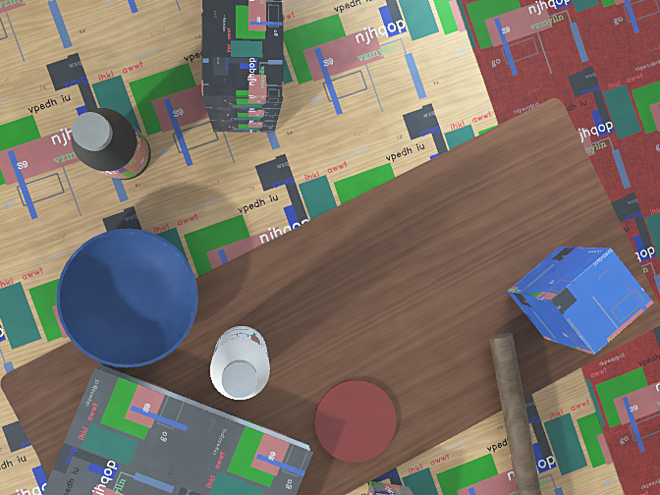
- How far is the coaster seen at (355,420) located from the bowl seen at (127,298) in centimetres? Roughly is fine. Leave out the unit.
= 27
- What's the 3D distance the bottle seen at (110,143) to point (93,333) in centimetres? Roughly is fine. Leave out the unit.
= 22
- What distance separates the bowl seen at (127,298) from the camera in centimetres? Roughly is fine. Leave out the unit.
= 76
